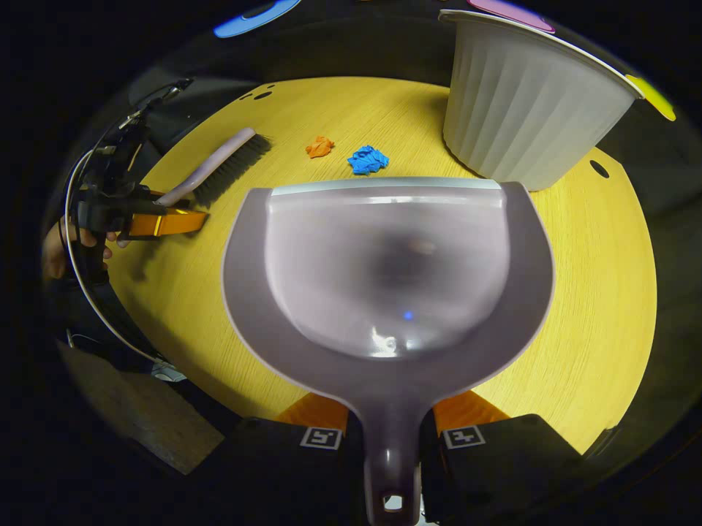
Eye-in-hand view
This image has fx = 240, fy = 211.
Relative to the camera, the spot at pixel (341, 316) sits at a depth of 5.8 inches.
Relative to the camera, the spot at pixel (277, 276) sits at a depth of 6.3 inches.
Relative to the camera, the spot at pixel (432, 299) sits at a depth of 5.5 inches.
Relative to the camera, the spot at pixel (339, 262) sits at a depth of 6.1 inches.
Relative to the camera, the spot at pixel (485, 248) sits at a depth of 5.5 inches.
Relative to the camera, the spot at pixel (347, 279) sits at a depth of 6.0 inches.
